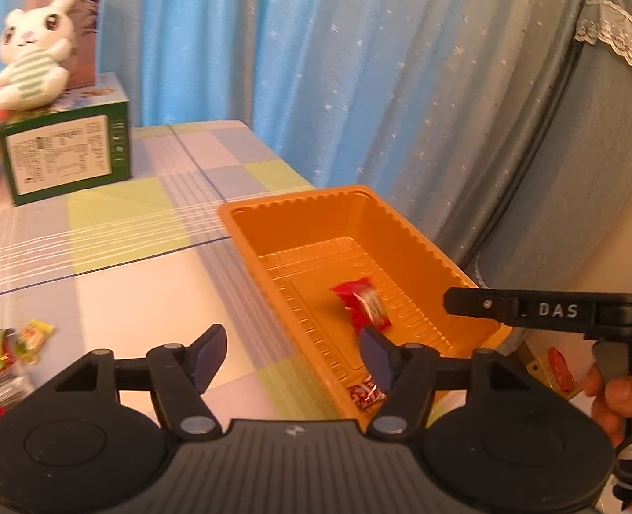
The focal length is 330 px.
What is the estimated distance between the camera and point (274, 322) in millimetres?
318

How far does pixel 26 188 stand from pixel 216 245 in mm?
303

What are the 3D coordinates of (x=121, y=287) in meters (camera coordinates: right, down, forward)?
(-0.199, 0.033, 0.293)

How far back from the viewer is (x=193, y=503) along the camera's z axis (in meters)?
0.04

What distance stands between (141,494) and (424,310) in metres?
0.37

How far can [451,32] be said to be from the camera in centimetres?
71.1

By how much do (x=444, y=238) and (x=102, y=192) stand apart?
1275 millimetres

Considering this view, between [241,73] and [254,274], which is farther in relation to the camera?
[241,73]

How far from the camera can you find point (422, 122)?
0.91 meters

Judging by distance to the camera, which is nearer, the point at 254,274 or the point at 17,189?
the point at 254,274

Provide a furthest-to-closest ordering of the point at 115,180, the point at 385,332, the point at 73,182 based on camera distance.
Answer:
the point at 115,180, the point at 73,182, the point at 385,332

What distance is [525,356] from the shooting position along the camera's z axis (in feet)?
3.80

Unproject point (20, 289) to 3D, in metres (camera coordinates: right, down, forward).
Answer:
(-0.314, 0.037, 0.243)

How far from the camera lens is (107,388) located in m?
0.07

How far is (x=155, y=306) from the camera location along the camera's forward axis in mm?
292

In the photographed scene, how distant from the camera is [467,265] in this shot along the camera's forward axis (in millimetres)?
1289

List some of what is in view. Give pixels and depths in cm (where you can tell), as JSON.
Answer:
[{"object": "orange plastic tray", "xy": [417, 241], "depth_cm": 37.4}, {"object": "green box", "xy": [67, 157], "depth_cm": 34.0}, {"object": "plush rabbit", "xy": [37, 46]}, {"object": "red-and-white snack packet", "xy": [363, 305], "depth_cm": 31.4}]

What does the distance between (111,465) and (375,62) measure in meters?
0.90
